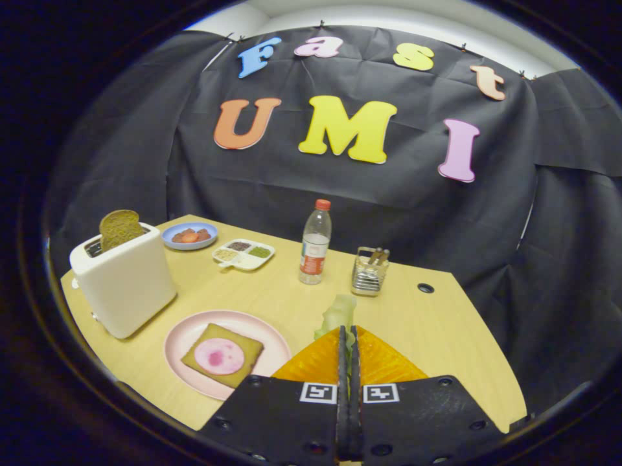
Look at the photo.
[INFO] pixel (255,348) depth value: 10.9 inches
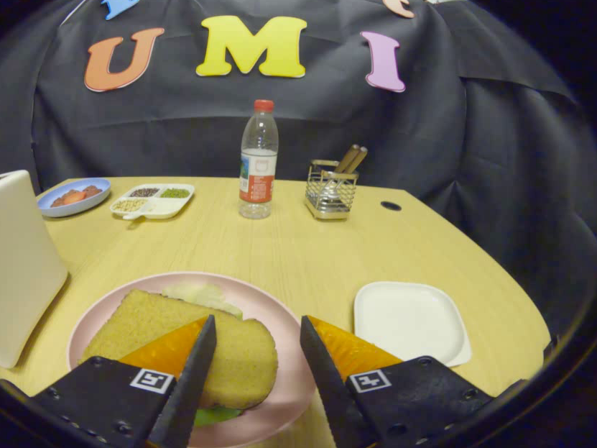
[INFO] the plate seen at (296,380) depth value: 5.4 inches
